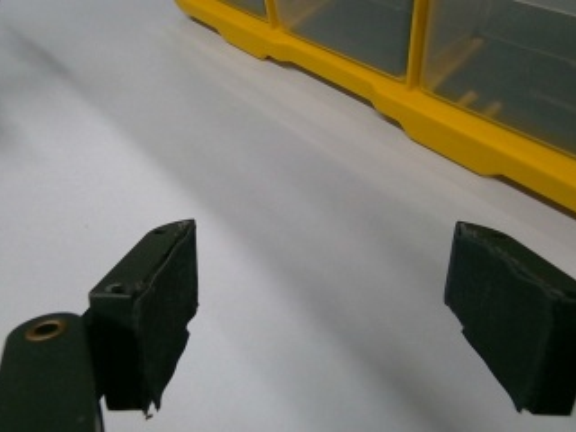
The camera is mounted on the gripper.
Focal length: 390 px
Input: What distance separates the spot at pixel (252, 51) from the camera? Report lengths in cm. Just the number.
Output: 30.8
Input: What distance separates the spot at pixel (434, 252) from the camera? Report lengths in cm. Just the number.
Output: 19.1
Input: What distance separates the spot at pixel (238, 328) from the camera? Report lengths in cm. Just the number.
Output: 18.6
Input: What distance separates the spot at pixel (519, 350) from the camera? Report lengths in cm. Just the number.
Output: 7.7
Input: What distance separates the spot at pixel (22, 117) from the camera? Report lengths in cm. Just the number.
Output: 32.3
